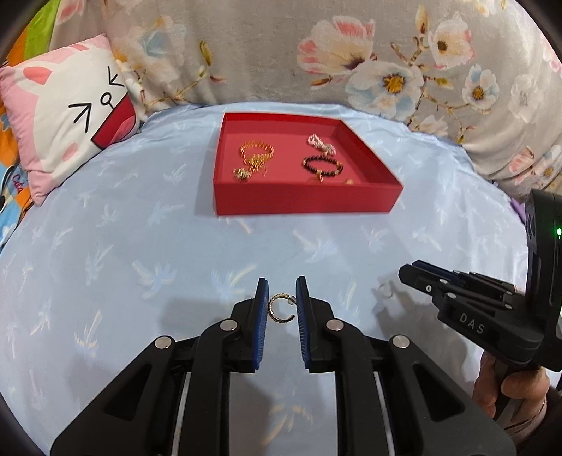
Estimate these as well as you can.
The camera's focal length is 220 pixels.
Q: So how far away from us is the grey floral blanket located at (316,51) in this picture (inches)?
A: 14.9 inches.
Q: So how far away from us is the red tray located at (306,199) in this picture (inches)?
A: 9.7 inches.
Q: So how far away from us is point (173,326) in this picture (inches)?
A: 6.0 inches.
